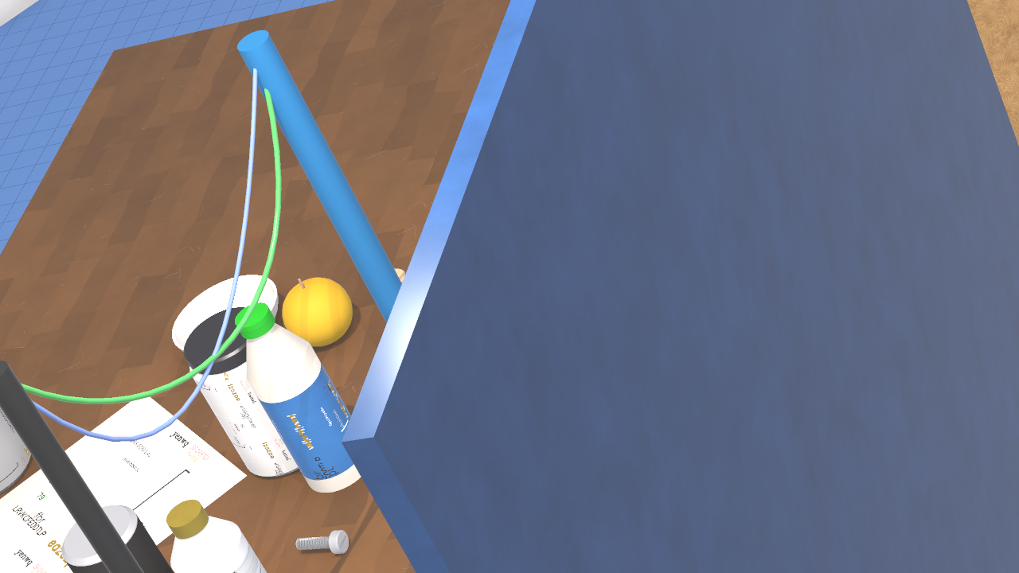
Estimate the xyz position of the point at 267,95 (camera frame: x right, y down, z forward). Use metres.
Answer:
(-0.178, -0.141, 2.034)

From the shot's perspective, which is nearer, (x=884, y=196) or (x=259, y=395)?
(x=259, y=395)

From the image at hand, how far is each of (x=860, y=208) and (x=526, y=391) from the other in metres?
0.765

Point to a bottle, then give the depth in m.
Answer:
(298, 400), 2.244 m

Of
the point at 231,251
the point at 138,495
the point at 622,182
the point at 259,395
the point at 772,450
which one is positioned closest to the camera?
the point at 622,182

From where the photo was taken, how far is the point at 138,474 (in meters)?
2.431

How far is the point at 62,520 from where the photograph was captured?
2.423m

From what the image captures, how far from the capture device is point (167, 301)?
8.660 feet

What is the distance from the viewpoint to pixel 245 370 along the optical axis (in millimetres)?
2278

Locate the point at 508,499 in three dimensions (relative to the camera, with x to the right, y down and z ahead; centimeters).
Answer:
(-0.1, 12.6, 162.5)

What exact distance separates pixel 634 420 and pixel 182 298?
0.904 m

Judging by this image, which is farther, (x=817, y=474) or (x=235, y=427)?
(x=235, y=427)

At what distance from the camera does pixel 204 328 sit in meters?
2.315

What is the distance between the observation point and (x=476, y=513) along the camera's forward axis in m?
1.583

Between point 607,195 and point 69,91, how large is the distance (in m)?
2.874

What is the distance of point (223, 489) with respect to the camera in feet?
7.758

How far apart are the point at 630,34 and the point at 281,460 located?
1.916 ft

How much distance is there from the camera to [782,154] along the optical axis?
219.7 centimetres
